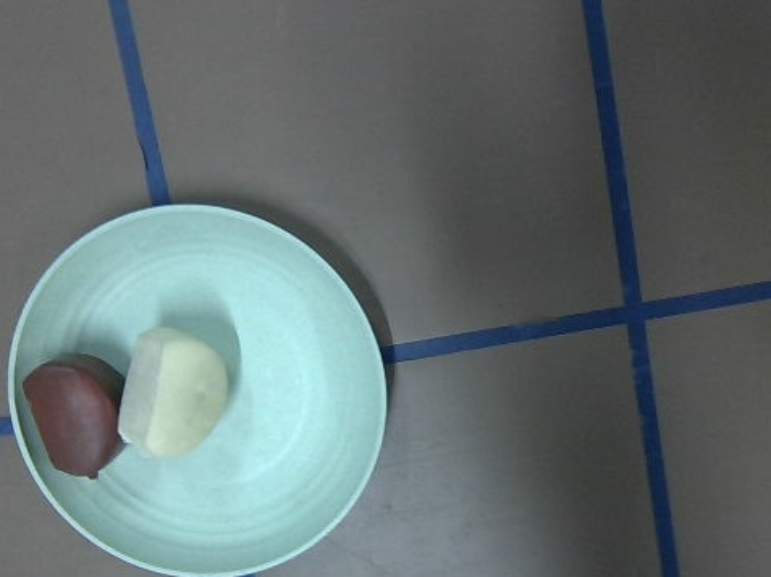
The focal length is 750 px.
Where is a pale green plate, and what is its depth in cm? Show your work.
Pixel: (283, 467)
Opposite edges: (111, 221), (281, 561)
Apparent size = √((281 - 111)² + (561 - 221)²) = 380 px
Real size ≈ 20.3 cm
Depth = focal length · real size / apparent size = 750 · 20.3 / 380 = 40.1 cm
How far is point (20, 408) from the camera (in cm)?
40.1
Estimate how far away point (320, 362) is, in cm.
41.6
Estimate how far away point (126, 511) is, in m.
0.424
